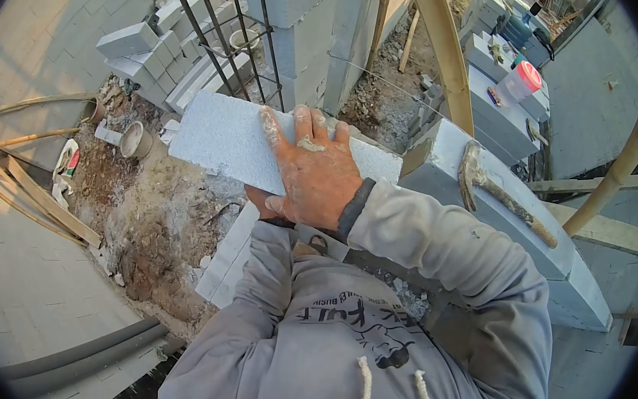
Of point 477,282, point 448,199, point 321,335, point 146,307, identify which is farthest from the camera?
point 146,307

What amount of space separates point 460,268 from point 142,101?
2.467 meters

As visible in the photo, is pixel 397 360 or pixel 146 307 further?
pixel 146 307

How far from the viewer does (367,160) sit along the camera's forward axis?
29.0 centimetres

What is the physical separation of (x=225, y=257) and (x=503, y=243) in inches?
43.11

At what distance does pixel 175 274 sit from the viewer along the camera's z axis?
4.644ft

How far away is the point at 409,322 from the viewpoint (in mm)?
276

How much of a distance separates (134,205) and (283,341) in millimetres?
1908

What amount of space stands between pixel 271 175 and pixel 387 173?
0.146m

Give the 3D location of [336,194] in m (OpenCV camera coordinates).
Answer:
(0.016, -0.005, 0.218)

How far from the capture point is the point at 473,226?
0.643ft

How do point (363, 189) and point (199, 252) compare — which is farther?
point (199, 252)

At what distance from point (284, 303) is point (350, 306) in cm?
11.7

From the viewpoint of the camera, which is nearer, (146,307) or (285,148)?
(285,148)

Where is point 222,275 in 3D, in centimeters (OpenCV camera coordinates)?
(-45.7, 36.9, 101.6)

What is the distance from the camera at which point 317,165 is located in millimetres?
233

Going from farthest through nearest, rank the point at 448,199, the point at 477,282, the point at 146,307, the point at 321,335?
the point at 146,307 → the point at 448,199 → the point at 321,335 → the point at 477,282

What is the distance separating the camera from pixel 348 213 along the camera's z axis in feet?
0.692

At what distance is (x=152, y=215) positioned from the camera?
1.453 meters

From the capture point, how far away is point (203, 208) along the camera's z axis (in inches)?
58.08

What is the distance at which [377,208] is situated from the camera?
198 millimetres

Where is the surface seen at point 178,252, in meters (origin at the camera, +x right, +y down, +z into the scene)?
(-1.000, 0.388, 1.445)

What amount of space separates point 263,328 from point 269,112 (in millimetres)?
283
